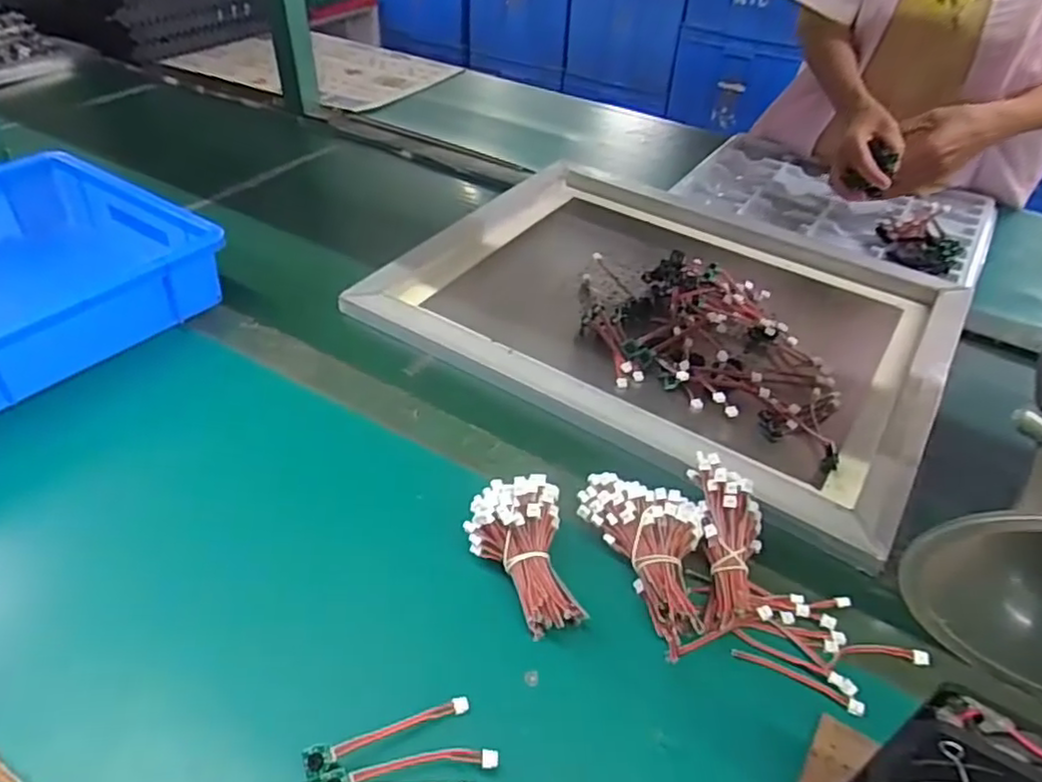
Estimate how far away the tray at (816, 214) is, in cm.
89.1
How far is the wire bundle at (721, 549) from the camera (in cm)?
45.7
